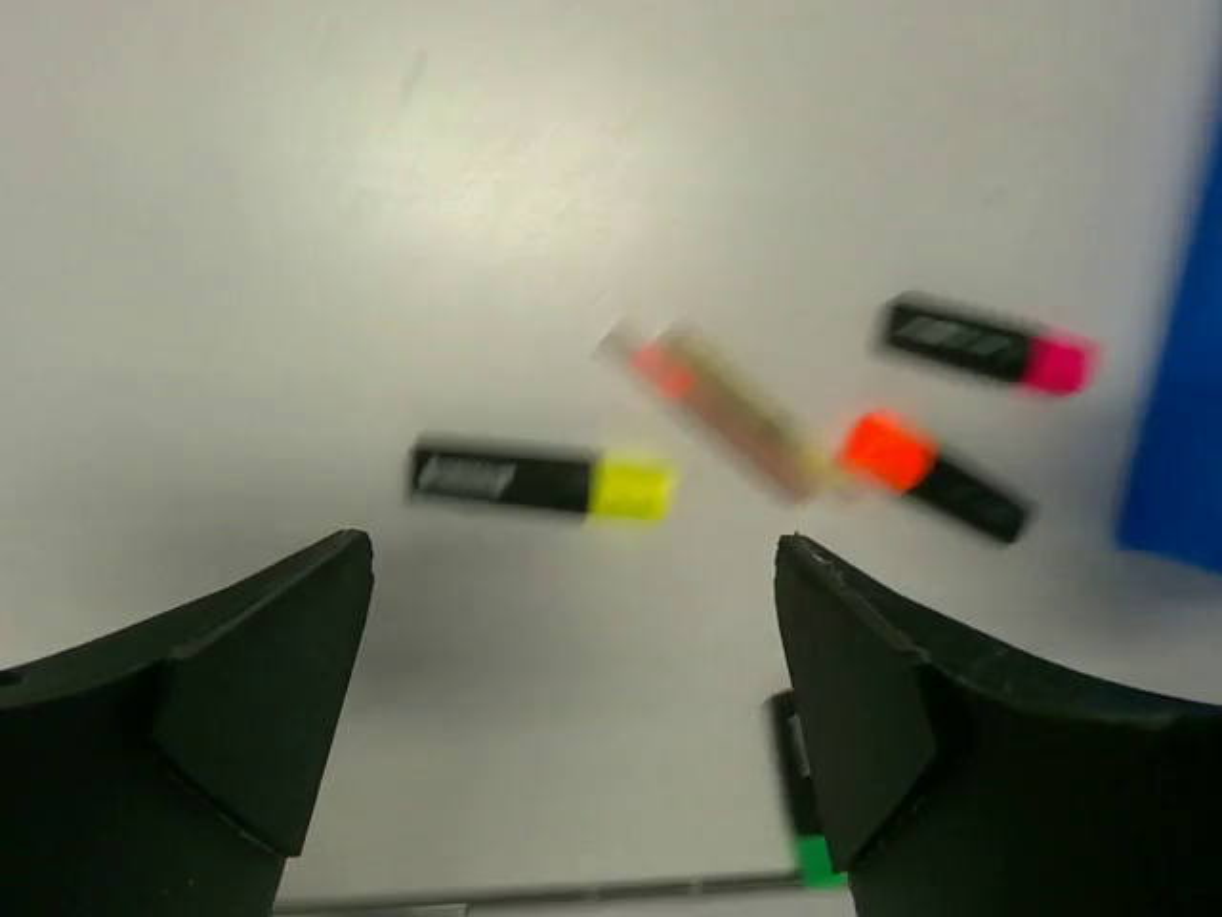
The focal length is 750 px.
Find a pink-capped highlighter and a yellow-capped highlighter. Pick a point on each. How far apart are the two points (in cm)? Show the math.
Pink-capped highlighter: pixel (1033, 358), depth: about 33.8 cm
Yellow-capped highlighter: pixel (587, 482), depth: about 30.1 cm
Gap in the image plane: about 21.0 cm
Depth gap = 33.8 - 30.1 = 3.7 cm
Distance = sqrt(gap in the image plane^2 + depth gap^2) = sqrt(21.0^2 + 3.7^2) = 21.3 cm
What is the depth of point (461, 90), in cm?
27.8
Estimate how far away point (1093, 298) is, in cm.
35.7
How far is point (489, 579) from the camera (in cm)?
31.6
